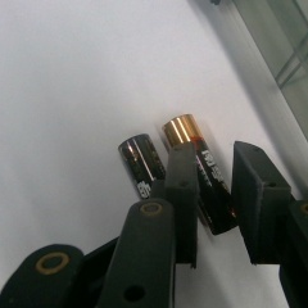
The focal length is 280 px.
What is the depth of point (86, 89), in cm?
12.9
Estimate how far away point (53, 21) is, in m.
0.134
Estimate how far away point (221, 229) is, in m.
0.093
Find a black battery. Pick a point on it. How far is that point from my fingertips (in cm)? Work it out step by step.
Where the fingertips would meet: pixel (210, 170), depth ≈ 11.2 cm
Black battery: pixel (143, 164), depth ≈ 11.0 cm
Forward = object depth - fingertip depth = 11.0 - 11.2 = -0.2 cm
Right of the fingertips ≈ -2.7 cm
Down from the fingertips ≈ -0.2 cm
Distance = √(forward² + right² + down²) = √((-0.2)² + (-2.7)² + (-0.2)²) = 2.7 cm
